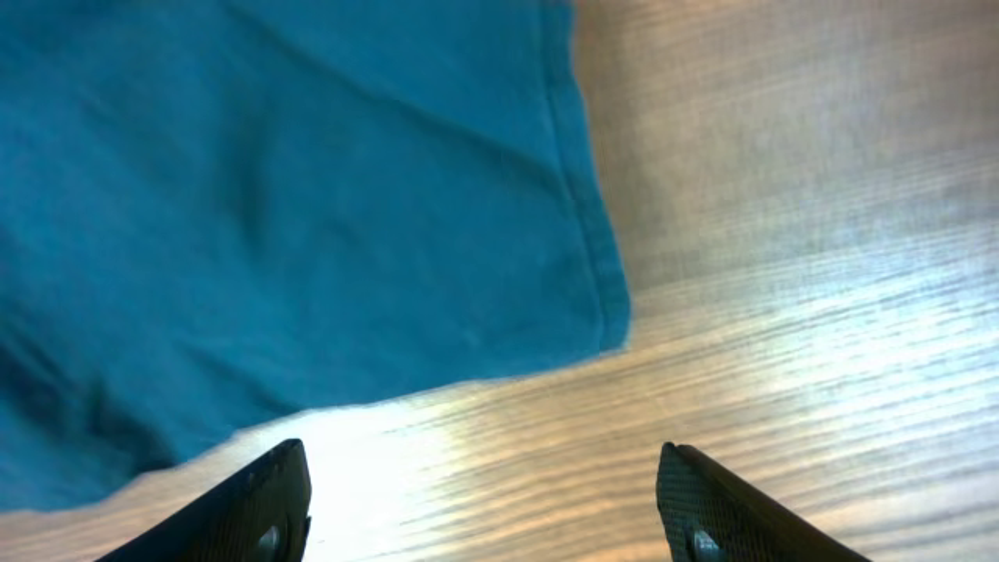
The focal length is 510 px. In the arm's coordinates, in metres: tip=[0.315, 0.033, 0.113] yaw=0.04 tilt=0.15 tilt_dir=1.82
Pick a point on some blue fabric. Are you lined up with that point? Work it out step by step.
Blue fabric: at (306, 228)
Where the gripper would land: (503, 304)
Gap right in the image ≈ -0.074 m
Gap up in the image ≈ 0.025 m
Image right, in the arm's axes = (cos(yaw), sin(yaw)) = (cos(0.04), sin(0.04)) = (0.999, 0.040)
Image up, in the arm's axes = (-sin(yaw), cos(yaw)) = (-0.040, 0.999)
Move = gap right · image right + gap up · image up = -0.074 · (0.999, 0.040) + 0.025 · (-0.040, 0.999) = (-0.075, 0.022) m
New position = tip + move = (0.315, 0.033) + (-0.075, 0.022) = (0.240, 0.055) m
Distance to move = √((-0.075)² + 0.022²) = 0.078 m
Lined up (within 0.02 m)? 0.078 ≥ 0.02, so no
